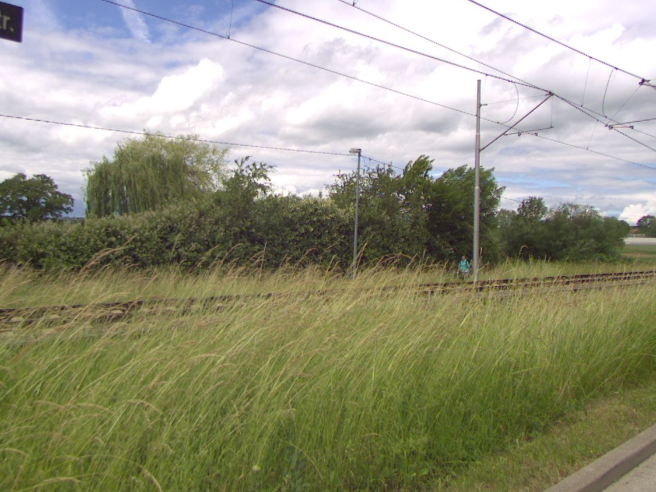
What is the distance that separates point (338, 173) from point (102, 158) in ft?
97.7

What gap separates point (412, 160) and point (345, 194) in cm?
762

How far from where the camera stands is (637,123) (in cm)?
2241

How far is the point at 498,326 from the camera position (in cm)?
622

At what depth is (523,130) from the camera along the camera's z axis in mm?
24871

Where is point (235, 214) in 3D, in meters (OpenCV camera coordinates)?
(-4.53, -1.46, 27.91)

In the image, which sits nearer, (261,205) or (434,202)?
(261,205)

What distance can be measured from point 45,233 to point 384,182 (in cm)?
1909

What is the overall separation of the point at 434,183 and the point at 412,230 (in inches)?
144

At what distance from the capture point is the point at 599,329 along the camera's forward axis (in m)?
6.52

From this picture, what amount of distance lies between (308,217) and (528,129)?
33.5ft

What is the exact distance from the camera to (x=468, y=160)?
3996cm

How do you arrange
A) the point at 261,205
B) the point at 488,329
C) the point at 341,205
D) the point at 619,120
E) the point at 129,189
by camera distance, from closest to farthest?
the point at 488,329 < the point at 619,120 < the point at 261,205 < the point at 341,205 < the point at 129,189

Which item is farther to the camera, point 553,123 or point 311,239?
point 311,239

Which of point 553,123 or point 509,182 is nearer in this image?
point 553,123

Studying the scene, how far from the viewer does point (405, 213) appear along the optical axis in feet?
111

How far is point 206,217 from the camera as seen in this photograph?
25.0 metres

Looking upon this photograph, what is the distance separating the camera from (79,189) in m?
53.0

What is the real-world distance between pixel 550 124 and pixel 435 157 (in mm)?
13199

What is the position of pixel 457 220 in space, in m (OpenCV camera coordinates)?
(7.91, -1.56, 37.14)

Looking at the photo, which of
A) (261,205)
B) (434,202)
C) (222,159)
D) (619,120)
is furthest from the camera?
(222,159)

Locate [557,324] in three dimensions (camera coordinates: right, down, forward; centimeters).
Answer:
(216, 72, 581)

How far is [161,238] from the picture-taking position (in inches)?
894
